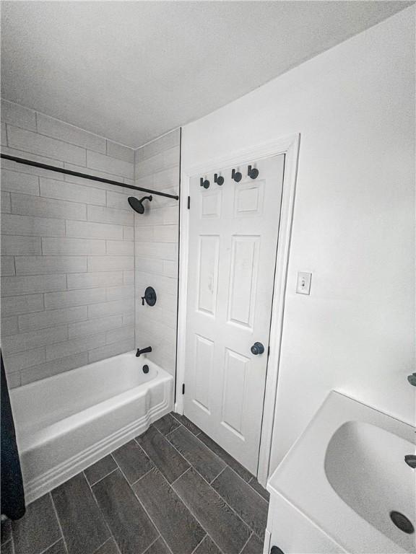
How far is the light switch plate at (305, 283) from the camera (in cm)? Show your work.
Opposite edges: (305, 272), (302, 294)
Actual span ~ 12.1 cm
Span in pixels = sqrt((305 - 302)**2 + (294 - 272)**2) = 22 px
Focal length ~ 220 px
Distance from the camera = focal length * actual span / span in pixels = 220 * 12.1 / 22 = 121.0 cm
